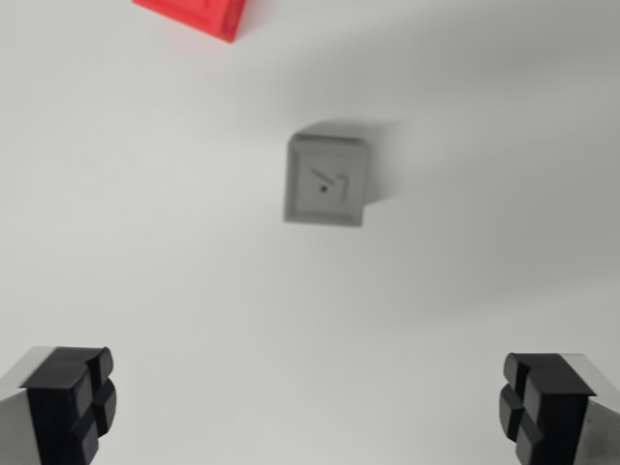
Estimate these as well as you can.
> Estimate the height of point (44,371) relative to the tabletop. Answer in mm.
290 mm
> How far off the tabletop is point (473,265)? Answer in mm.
0 mm
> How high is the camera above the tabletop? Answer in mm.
372 mm
